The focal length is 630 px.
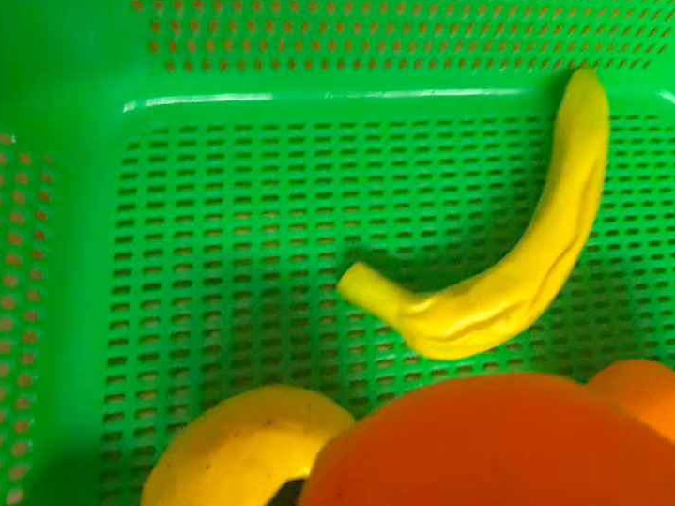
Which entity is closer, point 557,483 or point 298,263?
point 557,483

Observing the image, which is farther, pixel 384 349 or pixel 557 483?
pixel 384 349

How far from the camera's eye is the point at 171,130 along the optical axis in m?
0.311

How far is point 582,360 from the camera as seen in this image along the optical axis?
0.291 meters

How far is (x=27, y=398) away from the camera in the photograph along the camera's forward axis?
0.279 metres

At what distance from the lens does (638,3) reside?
0.255m

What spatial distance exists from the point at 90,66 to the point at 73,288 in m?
0.085

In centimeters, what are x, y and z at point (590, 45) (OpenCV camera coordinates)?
(12.3, -9.5, 28.4)

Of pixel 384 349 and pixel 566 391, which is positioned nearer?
pixel 566 391

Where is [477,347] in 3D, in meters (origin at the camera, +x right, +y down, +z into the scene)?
(0.060, 0.037, 0.269)

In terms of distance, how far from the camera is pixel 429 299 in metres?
0.273

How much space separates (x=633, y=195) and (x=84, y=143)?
0.256 m

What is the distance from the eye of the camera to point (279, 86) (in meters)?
0.310

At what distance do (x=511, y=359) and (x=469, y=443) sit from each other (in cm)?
21.6

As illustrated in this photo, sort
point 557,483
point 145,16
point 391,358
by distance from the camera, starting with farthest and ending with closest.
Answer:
point 391,358 → point 145,16 → point 557,483

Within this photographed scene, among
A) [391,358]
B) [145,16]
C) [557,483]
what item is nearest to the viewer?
[557,483]

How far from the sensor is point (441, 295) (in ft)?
0.891

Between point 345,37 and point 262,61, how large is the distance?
0.130 ft

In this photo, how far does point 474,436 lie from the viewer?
3.44 inches

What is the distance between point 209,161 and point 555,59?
17.0 centimetres

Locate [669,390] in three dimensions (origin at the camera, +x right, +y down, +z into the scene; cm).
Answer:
(12.6, 5.0, 22.6)

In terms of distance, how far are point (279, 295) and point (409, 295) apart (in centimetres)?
5.8

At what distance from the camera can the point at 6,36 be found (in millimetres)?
253
